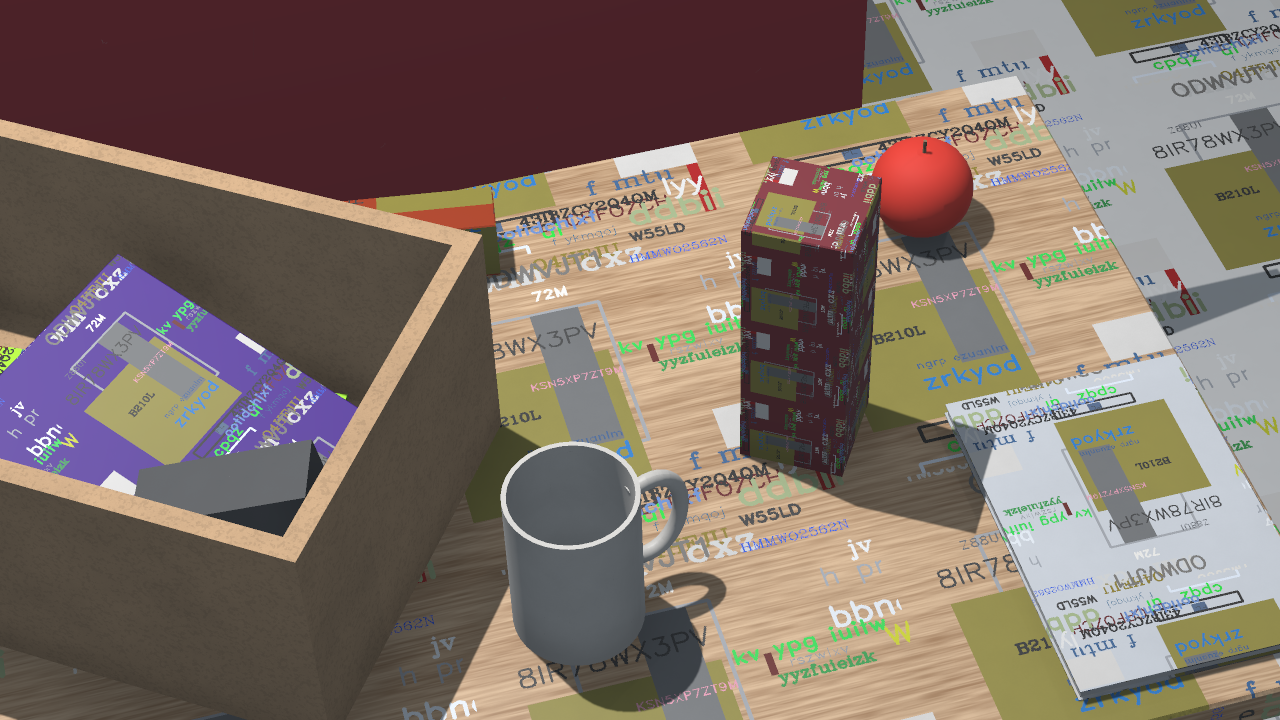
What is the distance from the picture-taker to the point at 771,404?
1558mm

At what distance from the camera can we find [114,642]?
146.4cm

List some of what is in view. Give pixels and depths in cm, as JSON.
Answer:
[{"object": "box", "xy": [807, 313], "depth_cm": 149.0}]

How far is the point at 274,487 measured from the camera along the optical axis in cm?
143.0

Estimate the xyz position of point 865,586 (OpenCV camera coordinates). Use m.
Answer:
(0.136, 0.137, 1.529)

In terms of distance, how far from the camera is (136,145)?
2117 millimetres

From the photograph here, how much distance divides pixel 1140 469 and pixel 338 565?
0.51 meters

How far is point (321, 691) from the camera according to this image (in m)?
1.42

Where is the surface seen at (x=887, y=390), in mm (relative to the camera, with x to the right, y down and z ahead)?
(160, 20, 1636)

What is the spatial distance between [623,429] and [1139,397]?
33.0 cm

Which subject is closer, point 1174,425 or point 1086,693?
point 1086,693

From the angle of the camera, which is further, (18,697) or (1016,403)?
(1016,403)

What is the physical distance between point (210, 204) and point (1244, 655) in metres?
0.68

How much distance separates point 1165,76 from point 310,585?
76.80 inches

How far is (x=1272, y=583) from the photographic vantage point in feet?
4.96

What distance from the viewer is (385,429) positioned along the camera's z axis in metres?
1.42

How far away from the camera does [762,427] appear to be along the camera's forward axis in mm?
1577

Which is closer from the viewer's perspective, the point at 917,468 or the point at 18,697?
the point at 18,697
